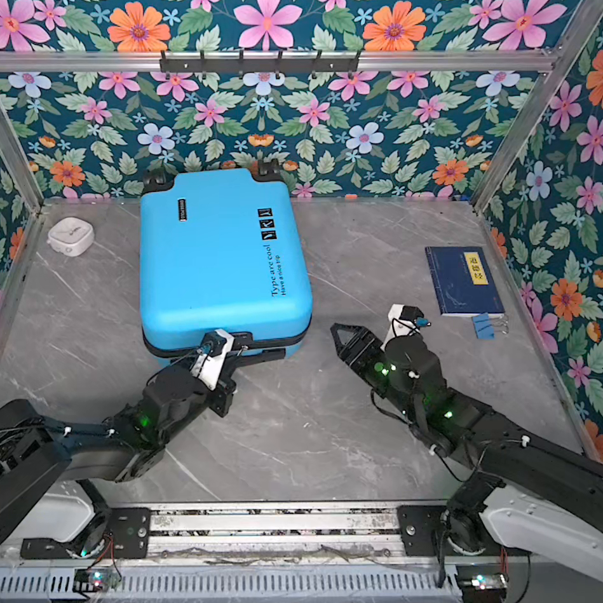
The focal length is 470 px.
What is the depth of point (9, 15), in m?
0.88
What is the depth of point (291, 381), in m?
0.92
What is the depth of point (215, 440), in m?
0.85
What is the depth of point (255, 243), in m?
0.86
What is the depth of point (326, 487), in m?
0.80
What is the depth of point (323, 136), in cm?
110.9
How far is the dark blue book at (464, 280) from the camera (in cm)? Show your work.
Real size ≈ 13.2 cm
Edge pixels: (437, 289), (491, 272)
Size in the image = √((491 − 437)² + (289 − 272)²) = 57 px
Depth = focal length × real size / size in the image = 470 × 13.2 / 57 = 108.8 cm
